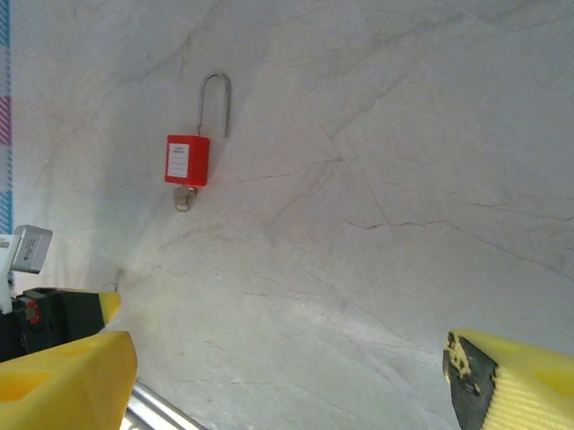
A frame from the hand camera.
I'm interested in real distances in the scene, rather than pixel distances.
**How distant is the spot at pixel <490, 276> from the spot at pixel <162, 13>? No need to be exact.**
38 centimetres

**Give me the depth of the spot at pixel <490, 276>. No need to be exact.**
20 centimetres

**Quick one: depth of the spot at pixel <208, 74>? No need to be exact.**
32 centimetres

